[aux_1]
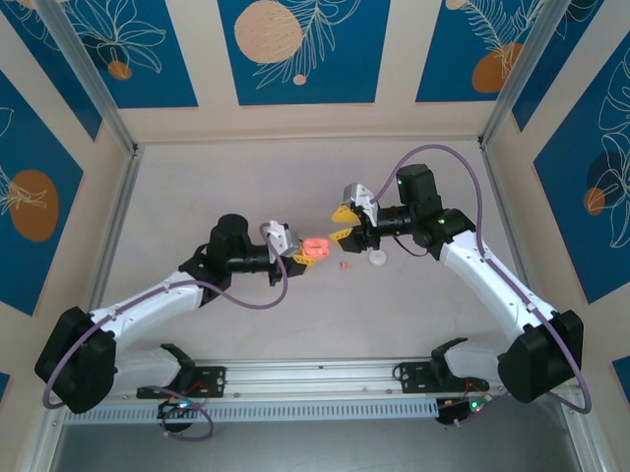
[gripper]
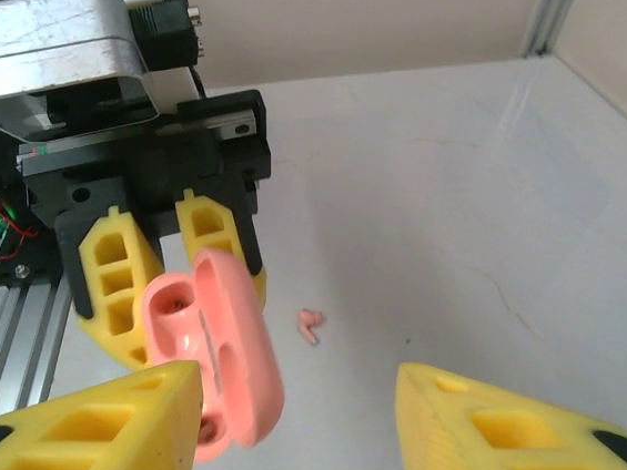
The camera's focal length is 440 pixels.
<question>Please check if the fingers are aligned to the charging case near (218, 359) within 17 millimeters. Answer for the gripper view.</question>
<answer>no</answer>
